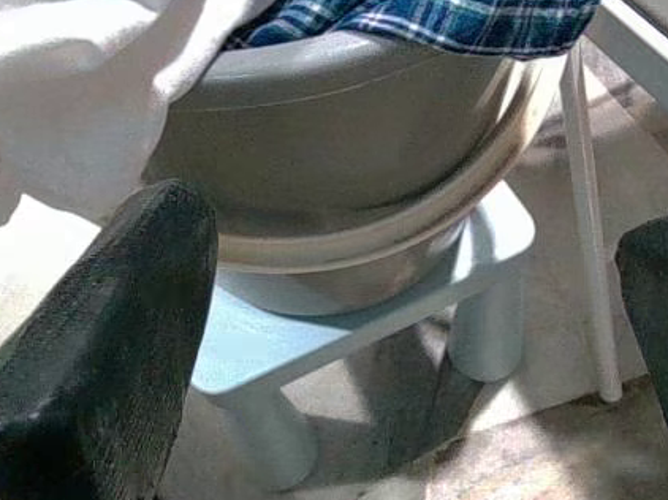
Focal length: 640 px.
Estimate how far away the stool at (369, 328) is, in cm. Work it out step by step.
True span ~ 26.8 cm
Endpoints: (218, 406), (529, 246)
Span in pixels = sqrt((529 - 218)**2 + (406 - 246)**2) = 350 px
Distance from the camera = focal length * true span / span in pixels = 640 * 26.8 / 350 = 49.0 cm
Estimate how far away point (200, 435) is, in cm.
73.7
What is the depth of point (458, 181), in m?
0.332
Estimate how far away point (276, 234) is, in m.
0.291
